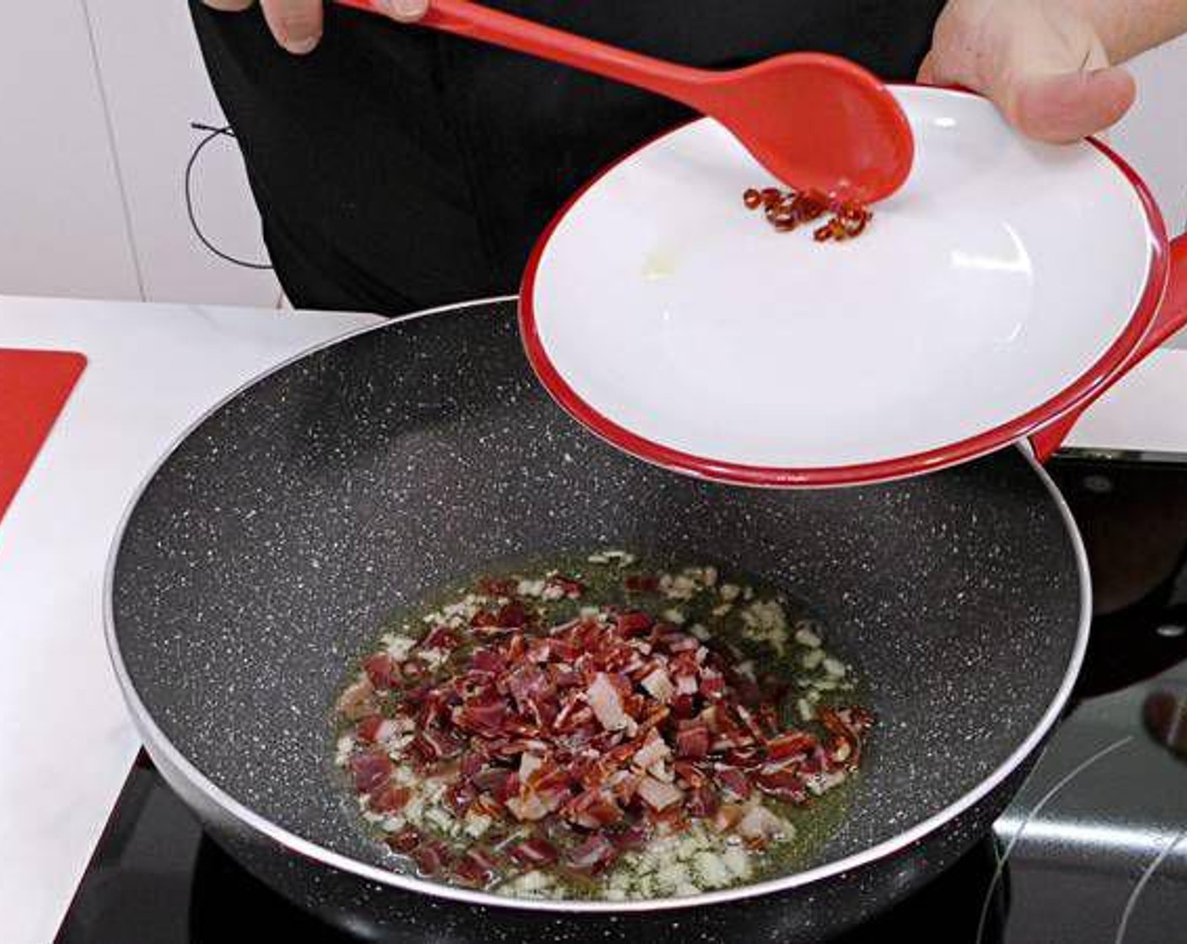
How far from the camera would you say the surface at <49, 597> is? About 38.2 in from the camera.
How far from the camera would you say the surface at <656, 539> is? It's about 39.6 in away.
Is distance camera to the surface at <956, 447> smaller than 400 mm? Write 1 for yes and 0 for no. 0
